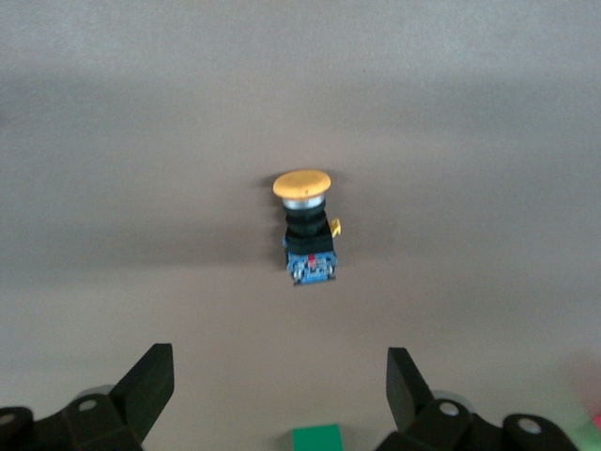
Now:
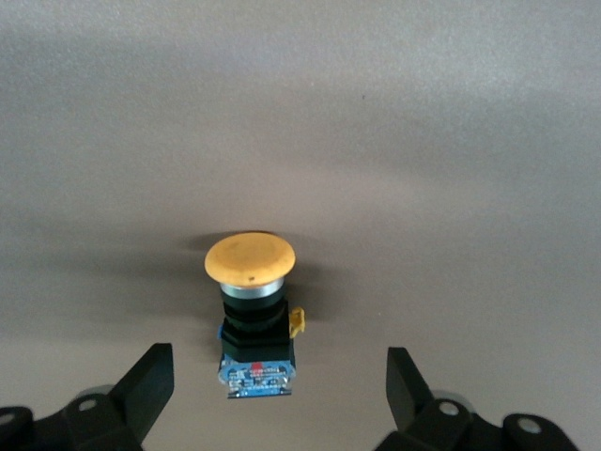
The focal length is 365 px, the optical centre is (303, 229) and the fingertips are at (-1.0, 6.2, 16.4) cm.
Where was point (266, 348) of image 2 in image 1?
[316, 243]
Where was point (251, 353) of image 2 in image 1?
[307, 248]
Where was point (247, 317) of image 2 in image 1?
[302, 222]
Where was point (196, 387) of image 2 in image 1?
[268, 290]
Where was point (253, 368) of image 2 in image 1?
[309, 260]
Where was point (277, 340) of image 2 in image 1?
[323, 237]
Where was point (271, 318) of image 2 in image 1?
[318, 223]
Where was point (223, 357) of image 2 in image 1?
[288, 255]
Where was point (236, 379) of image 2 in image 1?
[298, 269]
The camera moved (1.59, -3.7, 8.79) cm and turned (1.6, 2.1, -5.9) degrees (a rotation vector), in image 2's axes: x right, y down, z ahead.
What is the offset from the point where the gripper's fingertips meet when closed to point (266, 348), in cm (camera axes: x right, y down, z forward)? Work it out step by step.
Same point in image 1: (316, 243)
Lens distortion: small
With the camera's turn undone = (316, 243) rotated by (-1.6, -2.1, 5.9) degrees = (301, 254)
Shift in y = 254 - 348 = -94 px
Pixels from centre = 254 - 229 = 25 px
Depth = (focal length * move down - pixels from centre * move ahead) / shift = (365 * (-3.7) - 25 * 8.79) / (-94) = (-1350.5 - 219.75) / (-94) = -1570.25 / (-94) = 16.7 cm
Right of the camera = (x - centre x) * depth / focal length = (266 - 303) * 16.7 / 365 = -1.7 cm
Down from the camera = (y - centre y) * depth / focal length = (348 - 229) * 16.7 / 365 = 5.4 cm
Offset = (right, down, depth) - fingertips = (-1.7, 5.4, 16.7) - (-1.0, 6.2, 16.4) = (-0.7, -0.8, 0.3) cm
If I closed now, would that point be between the fingertips? yes
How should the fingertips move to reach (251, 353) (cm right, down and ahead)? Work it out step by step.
Same point in image 1: (307, 248)
Lens distortion: small
With the camera's turn undone = (307, 248) rotated by (-1.6, -2.1, 5.9) degrees = (291, 258)
Shift in y = 258 - 353 = -95 px
Pixels from centre = 258 - 229 = 29 px
Depth = (focal length * move down - pixels from centre * move ahead) / shift = (365 * (-3.7) - 29 * 8.79) / (-95) = (-1350.5 - 254.91) / (-95) = -1605.41 / (-95) = 16.9 cm
Right of the camera = (x - centre x) * depth / focal length = (251 - 303) * 16.9 / 365 = -2.4 cm
Down from the camera = (y - centre y) * depth / focal length = (353 - 229) * 16.9 / 365 = 5.7 cm
Offset = (right, down, depth) - fingertips = (-2.4, 5.7, 16.9) - (-1.0, 6.2, 16.4) = (-1.4, -0.5, 0.5) cm
If I closed now, would that point be between the fingertips? yes
